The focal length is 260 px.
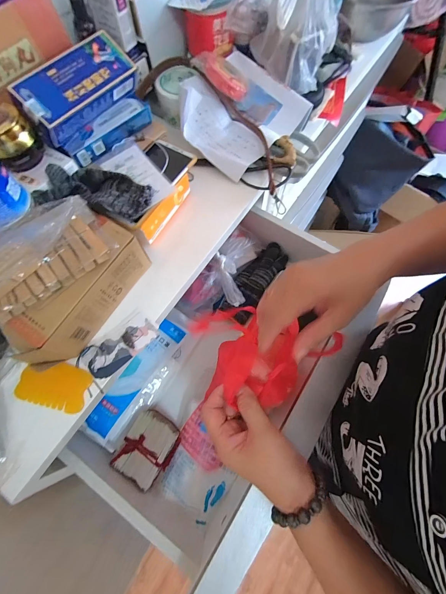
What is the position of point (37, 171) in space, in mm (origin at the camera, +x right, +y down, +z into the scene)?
(-248, -167, 353)

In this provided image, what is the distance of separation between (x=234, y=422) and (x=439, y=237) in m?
0.289

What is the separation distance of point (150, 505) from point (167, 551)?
2.28 inches

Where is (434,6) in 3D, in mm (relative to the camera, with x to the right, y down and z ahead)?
(602, -827, 748)

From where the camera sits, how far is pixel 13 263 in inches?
11.18

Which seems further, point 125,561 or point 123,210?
point 125,561

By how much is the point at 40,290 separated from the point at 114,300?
0.290ft

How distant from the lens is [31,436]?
1.026 ft

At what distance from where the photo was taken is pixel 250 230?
21.64 inches

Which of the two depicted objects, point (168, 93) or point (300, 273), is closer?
point (300, 273)

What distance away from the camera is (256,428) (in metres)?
0.249

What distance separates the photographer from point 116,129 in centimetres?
38.8

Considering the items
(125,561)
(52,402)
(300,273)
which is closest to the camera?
(300,273)

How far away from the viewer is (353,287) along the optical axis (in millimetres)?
239

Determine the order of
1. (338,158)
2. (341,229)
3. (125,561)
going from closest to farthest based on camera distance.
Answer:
(125,561)
(338,158)
(341,229)

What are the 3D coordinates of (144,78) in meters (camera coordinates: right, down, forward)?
(-0.137, -0.383, 0.462)

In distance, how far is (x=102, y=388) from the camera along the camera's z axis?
33.9cm

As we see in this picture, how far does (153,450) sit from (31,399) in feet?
0.616

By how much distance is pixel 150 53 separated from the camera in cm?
44.9

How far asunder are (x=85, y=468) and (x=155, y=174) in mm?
426

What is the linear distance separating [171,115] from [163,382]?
47.9cm

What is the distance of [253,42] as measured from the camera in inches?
19.00

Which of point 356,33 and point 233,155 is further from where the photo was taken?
point 356,33
